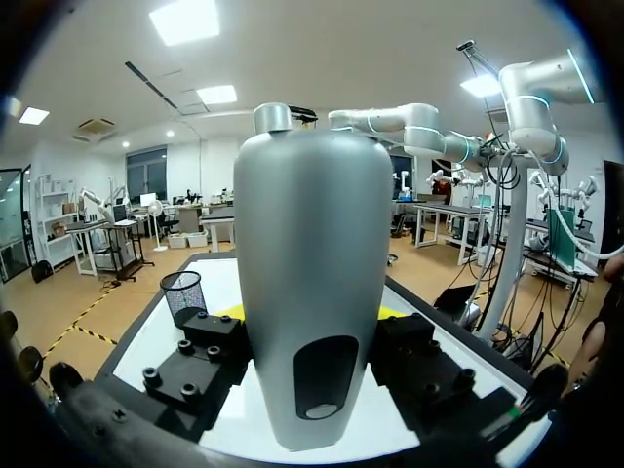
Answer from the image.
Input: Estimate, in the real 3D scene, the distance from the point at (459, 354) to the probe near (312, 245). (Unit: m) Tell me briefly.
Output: Just about 0.36 meters.
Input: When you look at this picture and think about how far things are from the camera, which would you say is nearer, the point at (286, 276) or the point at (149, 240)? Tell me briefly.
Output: Should be the point at (286, 276).
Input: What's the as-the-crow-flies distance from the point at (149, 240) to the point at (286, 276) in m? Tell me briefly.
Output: Looks like 5.48 meters.
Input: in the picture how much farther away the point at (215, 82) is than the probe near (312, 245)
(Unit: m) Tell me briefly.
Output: It's 2.09 meters farther away.
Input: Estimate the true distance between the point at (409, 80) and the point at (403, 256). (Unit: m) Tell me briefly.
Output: They're about 2.67 meters apart.
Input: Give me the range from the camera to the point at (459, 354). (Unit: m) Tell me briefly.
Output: I'd say 0.22 meters.
